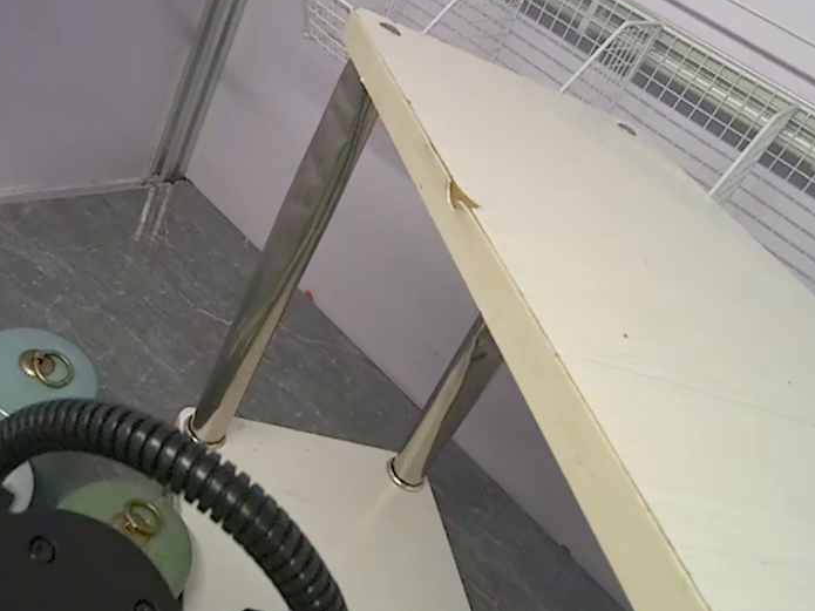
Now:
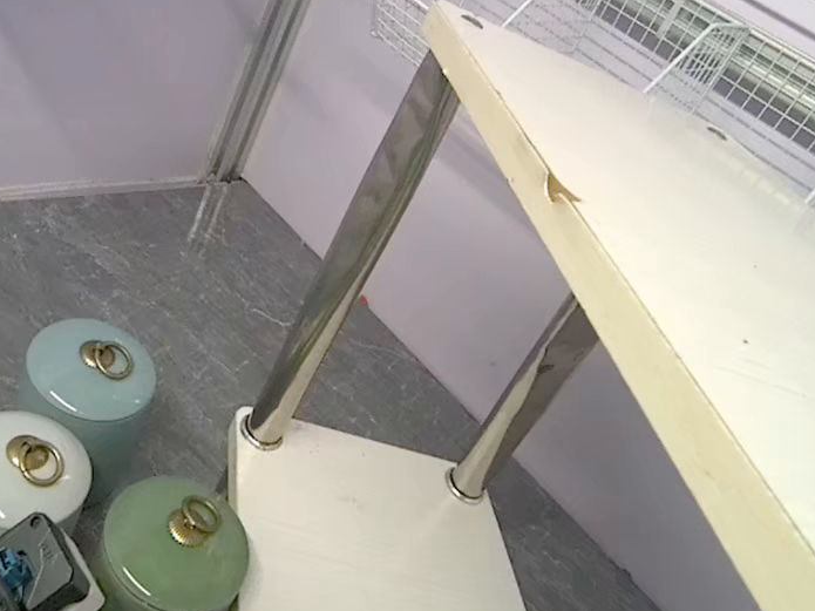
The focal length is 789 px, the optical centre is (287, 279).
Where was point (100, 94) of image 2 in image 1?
[37, 99]
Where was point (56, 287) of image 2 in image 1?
out of view
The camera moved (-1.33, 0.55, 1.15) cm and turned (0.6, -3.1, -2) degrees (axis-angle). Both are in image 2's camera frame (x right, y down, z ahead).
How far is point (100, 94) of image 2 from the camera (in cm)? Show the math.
Match in image 1: (37, 99)
Lens distortion: small, but non-square pixels can throw off triangulation
Depth: about 77.6 cm
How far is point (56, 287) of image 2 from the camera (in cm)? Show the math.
Match in image 1: out of view, so can't triangulate
Depth: about 66.5 cm
